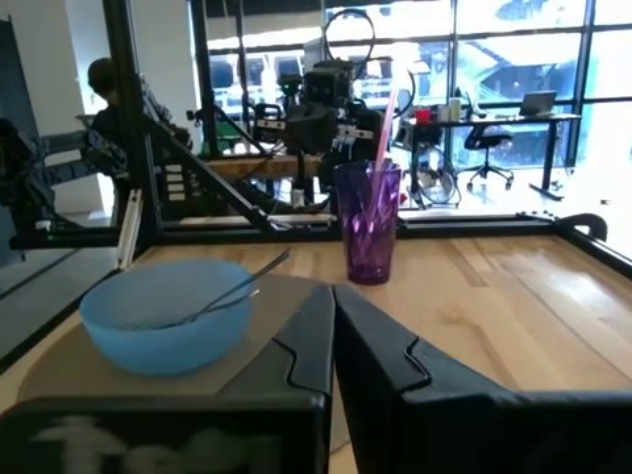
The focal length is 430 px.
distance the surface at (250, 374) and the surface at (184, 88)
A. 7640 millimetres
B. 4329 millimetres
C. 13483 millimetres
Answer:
B
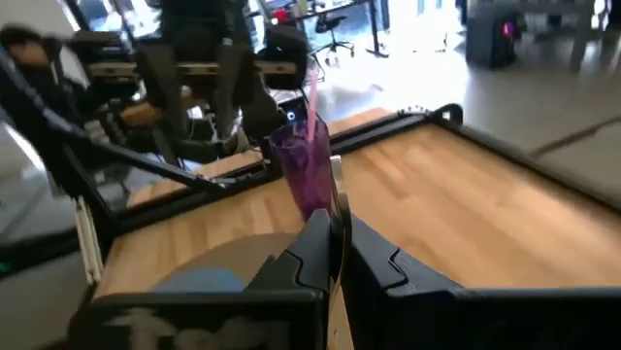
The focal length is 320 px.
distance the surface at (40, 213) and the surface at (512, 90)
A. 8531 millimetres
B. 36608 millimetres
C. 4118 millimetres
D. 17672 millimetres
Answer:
C
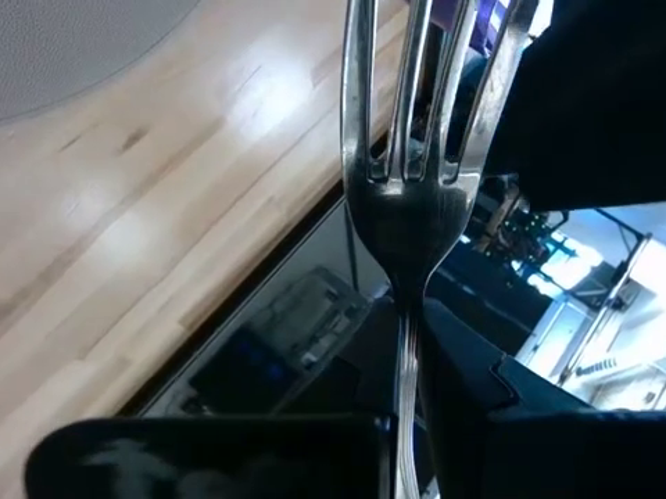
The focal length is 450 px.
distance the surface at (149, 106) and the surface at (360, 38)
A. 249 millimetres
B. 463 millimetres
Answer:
A
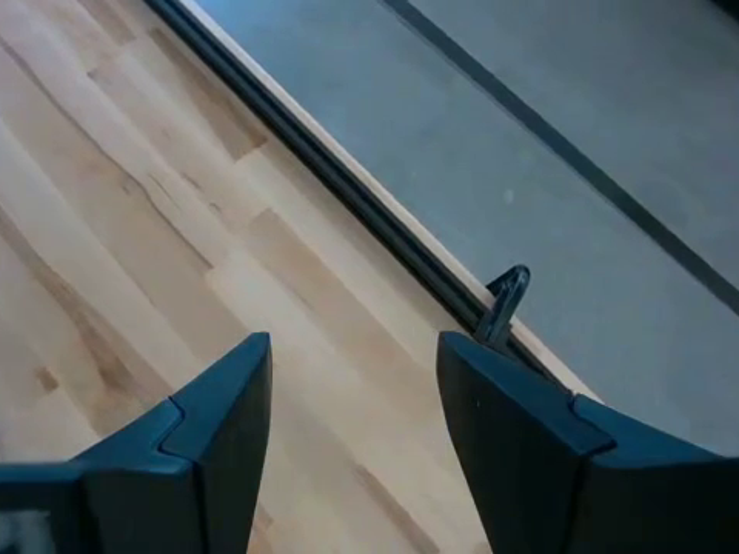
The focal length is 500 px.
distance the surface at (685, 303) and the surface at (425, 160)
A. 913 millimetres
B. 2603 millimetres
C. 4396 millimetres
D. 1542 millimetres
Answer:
A
